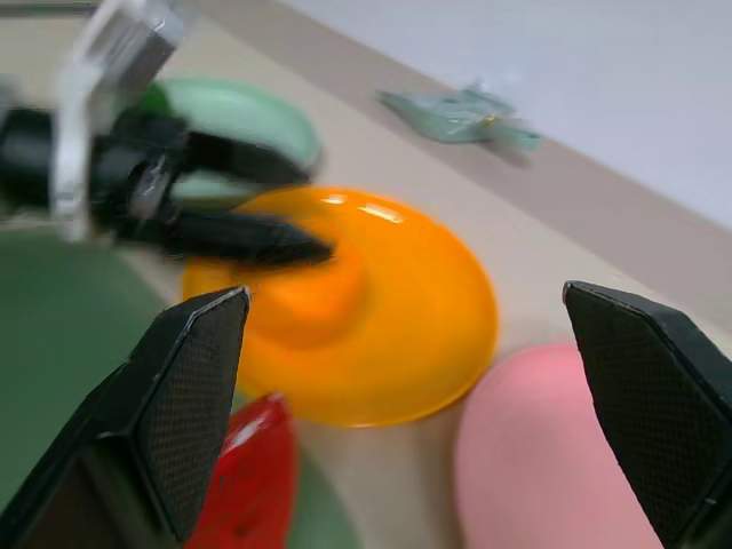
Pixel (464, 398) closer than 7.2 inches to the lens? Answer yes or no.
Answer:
No.
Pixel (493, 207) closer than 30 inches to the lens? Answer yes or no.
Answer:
Yes.
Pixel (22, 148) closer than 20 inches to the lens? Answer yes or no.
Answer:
Yes.
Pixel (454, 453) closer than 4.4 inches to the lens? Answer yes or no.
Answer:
No.
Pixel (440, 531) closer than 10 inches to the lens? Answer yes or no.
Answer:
Yes.
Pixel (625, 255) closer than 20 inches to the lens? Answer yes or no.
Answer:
Yes.
